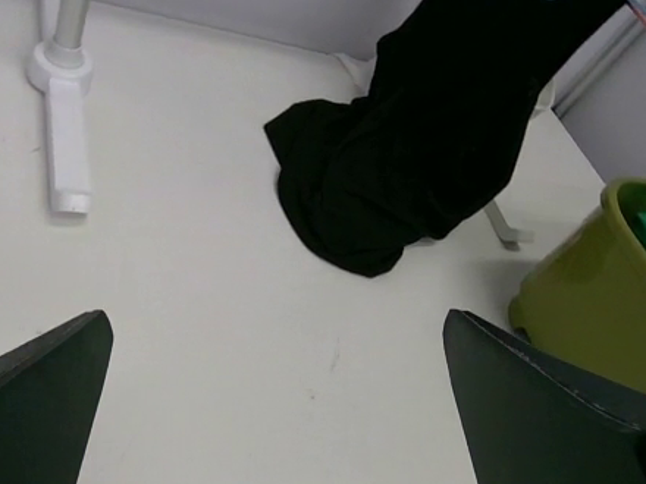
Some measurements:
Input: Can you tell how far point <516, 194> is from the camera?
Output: Around 80.8 centimetres.
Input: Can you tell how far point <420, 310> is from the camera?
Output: Around 57.5 centimetres.
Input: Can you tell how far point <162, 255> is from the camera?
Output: Around 47.8 centimetres.
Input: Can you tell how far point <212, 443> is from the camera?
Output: Around 39.9 centimetres.
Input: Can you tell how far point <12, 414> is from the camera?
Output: Around 9.3 centimetres.
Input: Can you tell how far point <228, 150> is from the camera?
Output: Around 59.8 centimetres.
